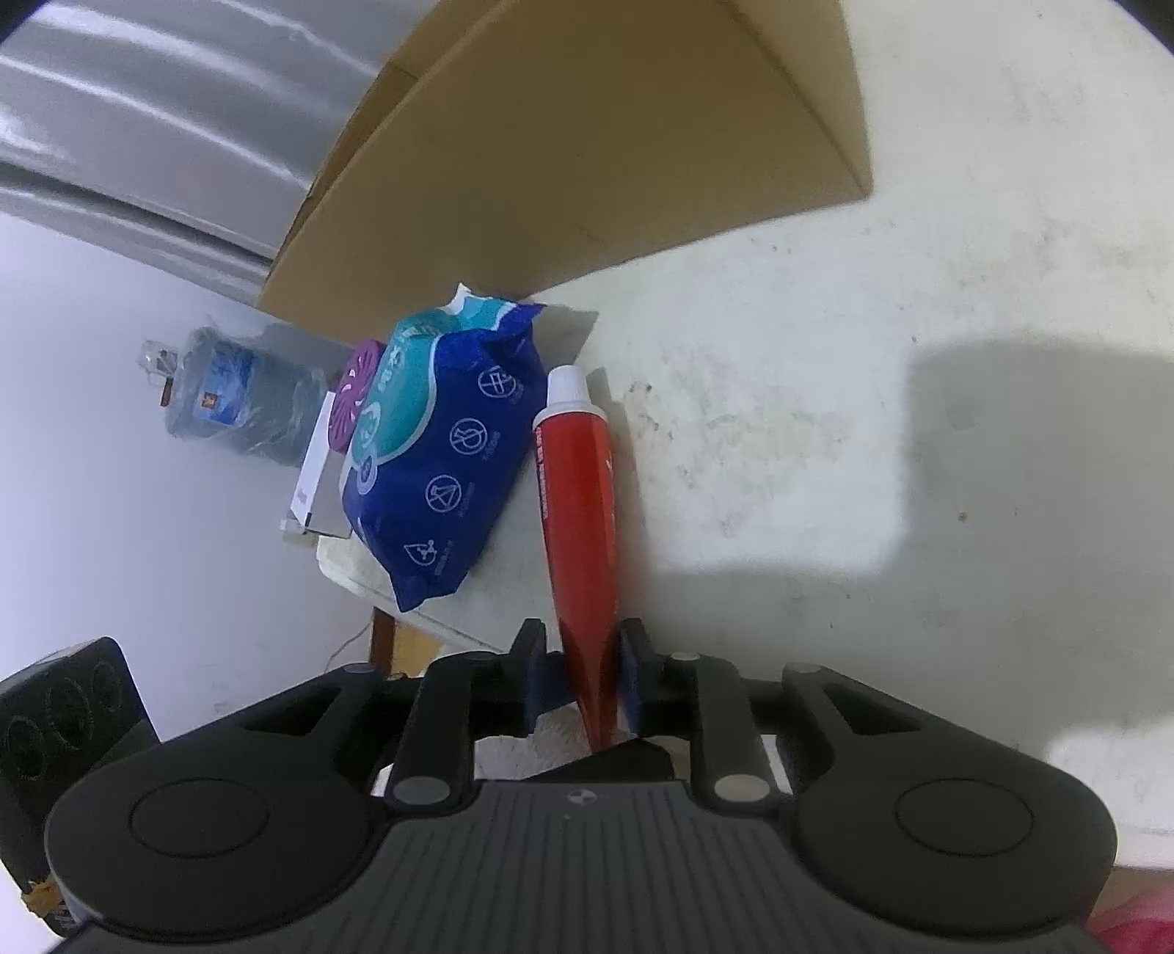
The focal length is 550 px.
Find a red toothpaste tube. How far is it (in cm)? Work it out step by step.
Location: (572, 445)
Edge pixels: (548, 561), (616, 555)
Size in pixels = sqrt((616 - 548)^2 + (561 - 555)^2) = 68 px
True size ≈ 1.9 cm
Depth = focal length * true size / size in pixels = 550 * 1.9 / 68 = 15.4 cm
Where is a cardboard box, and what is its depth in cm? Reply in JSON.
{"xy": [527, 147], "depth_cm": 15.4}
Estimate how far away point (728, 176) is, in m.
0.151
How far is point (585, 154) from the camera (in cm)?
15.5
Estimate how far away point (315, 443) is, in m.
0.377
